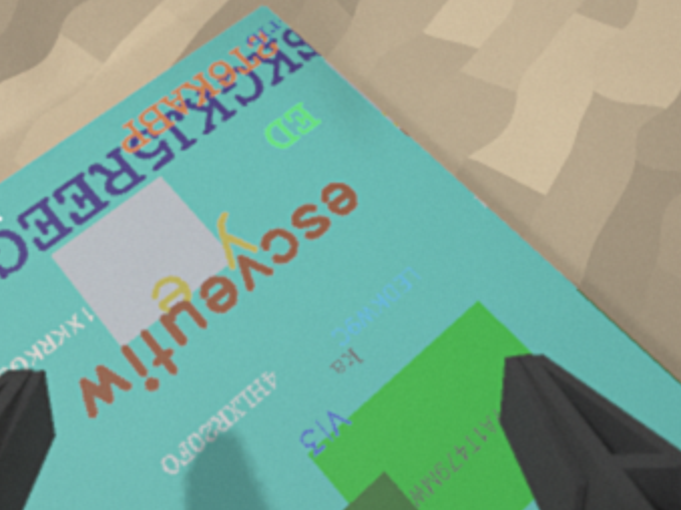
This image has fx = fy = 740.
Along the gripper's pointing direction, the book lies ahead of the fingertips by 4 centimeters.
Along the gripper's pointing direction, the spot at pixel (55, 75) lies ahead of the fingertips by 10 centimeters.
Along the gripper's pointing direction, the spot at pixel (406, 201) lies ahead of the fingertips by 6 centimeters.
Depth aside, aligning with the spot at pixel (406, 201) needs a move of 3 centimeters right and 0 centimeters up.
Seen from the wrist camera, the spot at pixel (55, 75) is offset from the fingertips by 6 centimeters left.
